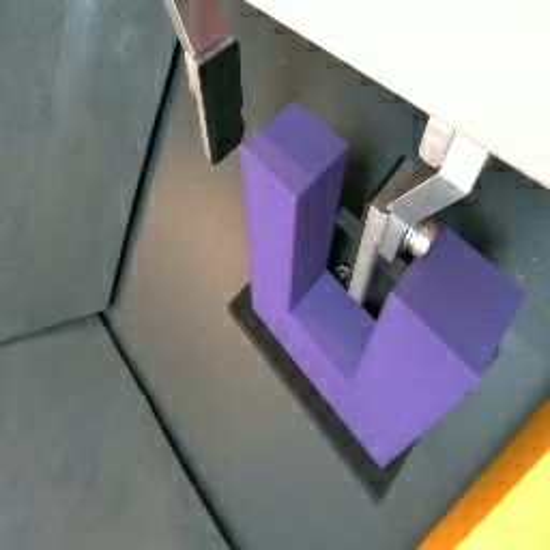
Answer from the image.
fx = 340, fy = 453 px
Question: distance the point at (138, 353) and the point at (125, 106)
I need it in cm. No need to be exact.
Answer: Roughly 18 cm

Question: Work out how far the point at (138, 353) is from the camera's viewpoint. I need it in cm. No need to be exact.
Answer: Roughly 34 cm

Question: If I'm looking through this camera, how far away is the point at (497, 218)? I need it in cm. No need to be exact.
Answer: Roughly 16 cm

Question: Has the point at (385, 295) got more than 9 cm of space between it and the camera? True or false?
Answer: True

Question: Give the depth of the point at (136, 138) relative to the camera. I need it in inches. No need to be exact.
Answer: Roughly 11 in

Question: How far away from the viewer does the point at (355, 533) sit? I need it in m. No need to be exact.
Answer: Roughly 0.22 m

